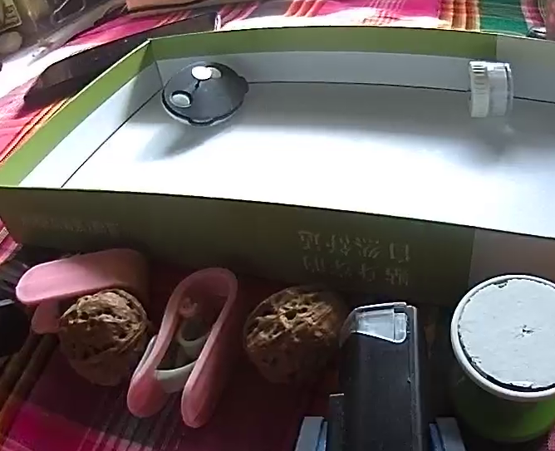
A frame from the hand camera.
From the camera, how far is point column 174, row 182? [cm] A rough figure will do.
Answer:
23
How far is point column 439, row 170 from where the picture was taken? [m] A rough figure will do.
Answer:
0.20
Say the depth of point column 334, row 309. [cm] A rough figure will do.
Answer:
13
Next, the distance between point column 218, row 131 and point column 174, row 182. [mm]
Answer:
41
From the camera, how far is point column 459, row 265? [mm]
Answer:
132
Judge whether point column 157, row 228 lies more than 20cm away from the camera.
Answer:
No
